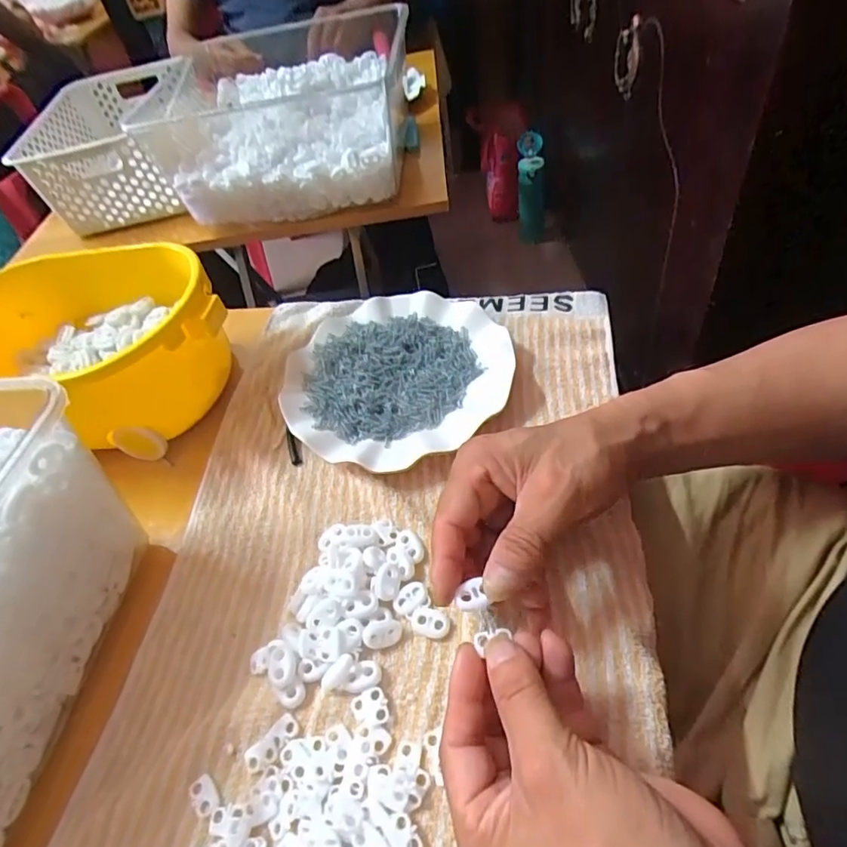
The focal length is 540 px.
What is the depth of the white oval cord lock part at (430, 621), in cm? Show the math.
Edges: (409, 623), (451, 623)
True span ≈ 2.4 cm
Span in the image = 451 - 409 = 42 px
Distance from the camera = focal length · true span / span in the image = 540 · 2.4 / 42 = 30.9 cm
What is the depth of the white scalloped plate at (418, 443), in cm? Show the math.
Edges: (283, 379), (513, 379)
True span ≈ 19.0 cm
Span in the image = 513 - 283 = 230 px
Distance from the camera = focal length · true span / span in the image = 540 · 19.0 / 230 = 44.6 cm
